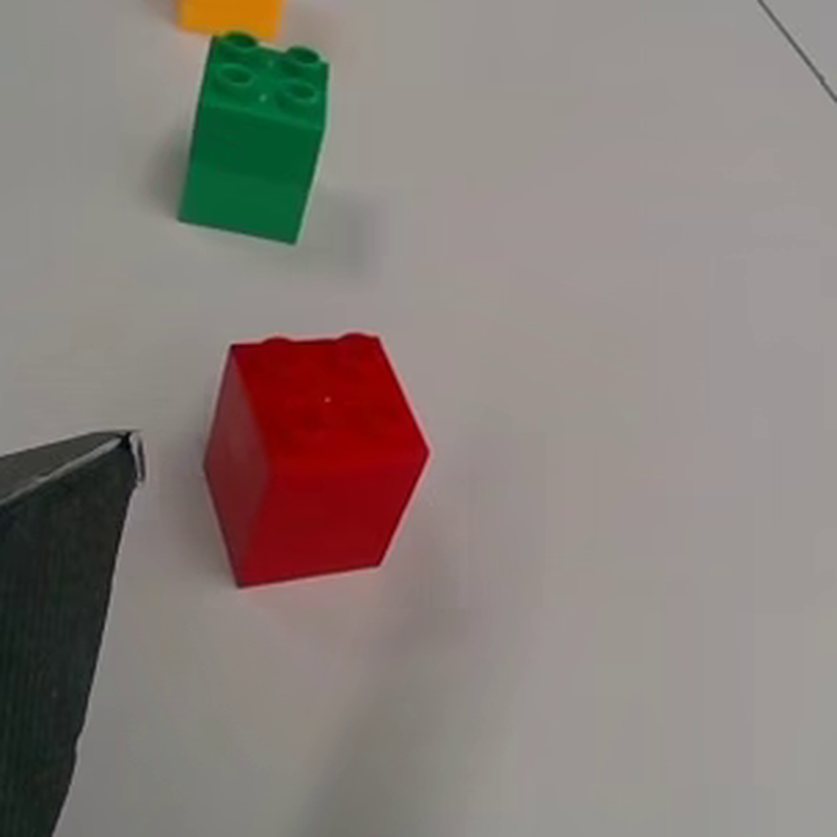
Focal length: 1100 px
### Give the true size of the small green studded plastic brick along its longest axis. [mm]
45 millimeters

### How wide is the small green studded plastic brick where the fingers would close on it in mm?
29 millimeters

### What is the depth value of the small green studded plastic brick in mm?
256 millimeters

